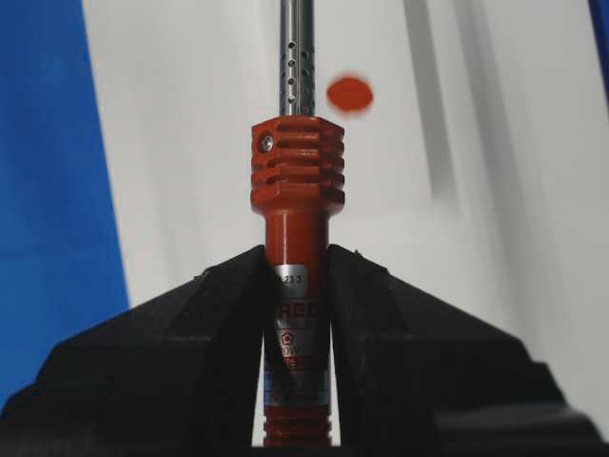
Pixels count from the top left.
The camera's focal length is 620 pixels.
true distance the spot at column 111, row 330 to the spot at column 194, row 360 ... 17 mm
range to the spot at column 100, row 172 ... 287 mm
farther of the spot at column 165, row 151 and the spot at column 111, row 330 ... The spot at column 165, row 151
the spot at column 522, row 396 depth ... 73 mm
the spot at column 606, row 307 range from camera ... 270 mm
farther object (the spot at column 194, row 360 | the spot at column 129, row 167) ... The spot at column 129, row 167
